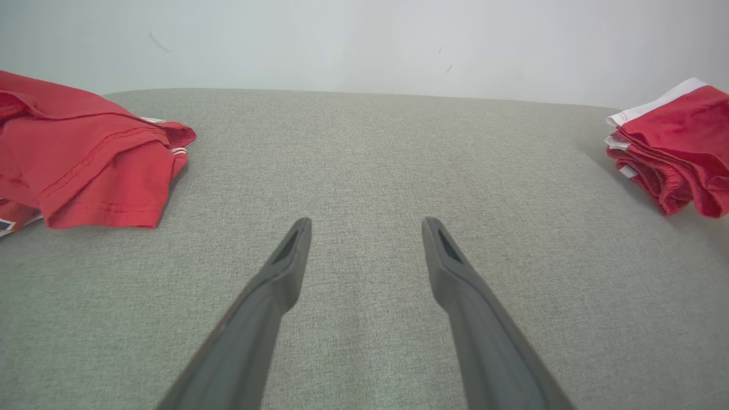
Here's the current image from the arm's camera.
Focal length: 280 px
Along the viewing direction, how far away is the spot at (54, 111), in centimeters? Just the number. 20.0
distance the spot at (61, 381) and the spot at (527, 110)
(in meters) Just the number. 0.599
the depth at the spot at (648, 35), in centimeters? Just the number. 60.3
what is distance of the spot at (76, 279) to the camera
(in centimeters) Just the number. 18.2
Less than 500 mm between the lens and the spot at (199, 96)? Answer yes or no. Yes.
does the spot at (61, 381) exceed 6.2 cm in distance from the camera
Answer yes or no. Yes.
